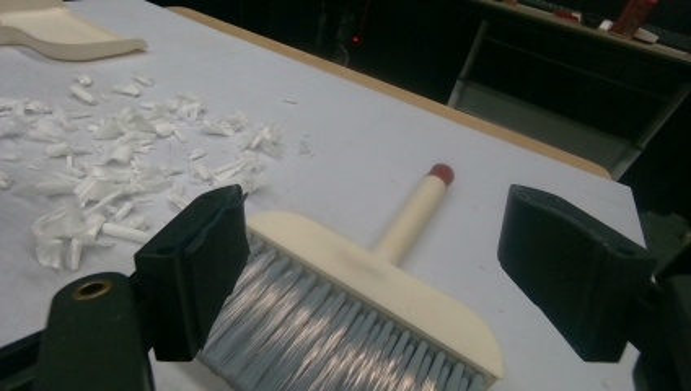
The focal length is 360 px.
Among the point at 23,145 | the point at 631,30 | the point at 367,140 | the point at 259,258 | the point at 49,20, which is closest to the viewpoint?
the point at 259,258

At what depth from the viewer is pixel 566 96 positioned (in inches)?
58.46

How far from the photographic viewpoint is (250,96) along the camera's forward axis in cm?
39.7

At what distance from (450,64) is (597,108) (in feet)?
2.091

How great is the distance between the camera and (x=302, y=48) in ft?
5.862

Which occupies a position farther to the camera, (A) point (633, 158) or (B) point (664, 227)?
(B) point (664, 227)

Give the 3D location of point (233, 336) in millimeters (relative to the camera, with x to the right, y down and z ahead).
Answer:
(-52, 67, 167)

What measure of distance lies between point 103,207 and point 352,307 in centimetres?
17.3

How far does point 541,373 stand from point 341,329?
118mm

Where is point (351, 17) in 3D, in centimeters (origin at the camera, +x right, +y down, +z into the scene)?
(3.4, -96.5, 191.1)

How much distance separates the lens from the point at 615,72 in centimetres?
137.2

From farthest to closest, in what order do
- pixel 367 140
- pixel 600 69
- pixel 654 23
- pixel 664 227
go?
pixel 664 227
pixel 600 69
pixel 654 23
pixel 367 140

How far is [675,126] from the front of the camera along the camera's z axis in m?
1.363

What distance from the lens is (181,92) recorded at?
0.374 meters

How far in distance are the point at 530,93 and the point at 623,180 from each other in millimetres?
548

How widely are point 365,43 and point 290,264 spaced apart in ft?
6.428

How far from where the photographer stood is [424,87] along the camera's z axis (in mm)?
1785

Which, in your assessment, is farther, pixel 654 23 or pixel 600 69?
pixel 600 69

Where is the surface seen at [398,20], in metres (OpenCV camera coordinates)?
(0.270, -0.881, 1.778)

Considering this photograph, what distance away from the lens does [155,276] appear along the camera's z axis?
6.4cm

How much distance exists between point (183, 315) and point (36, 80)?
0.400m

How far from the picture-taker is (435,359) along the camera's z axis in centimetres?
17.7

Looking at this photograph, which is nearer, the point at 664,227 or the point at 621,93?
the point at 621,93
